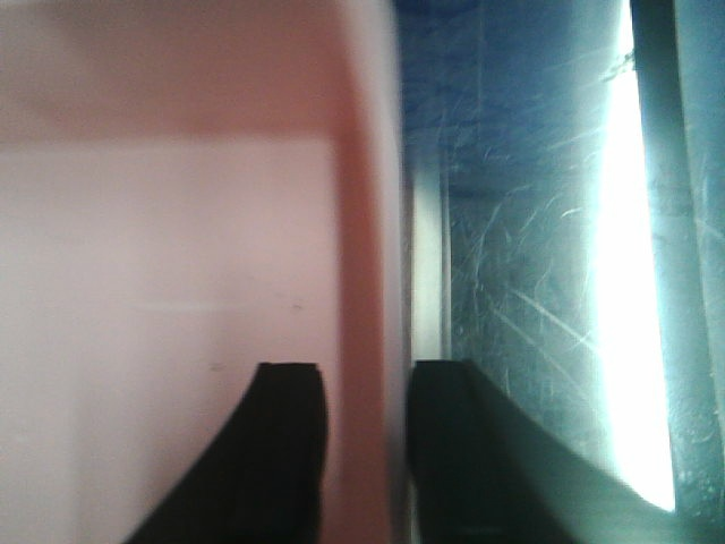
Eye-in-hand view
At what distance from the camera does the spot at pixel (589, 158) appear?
22.0 centimetres.
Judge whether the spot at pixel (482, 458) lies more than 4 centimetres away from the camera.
Yes.
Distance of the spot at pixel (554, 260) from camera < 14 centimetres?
No.
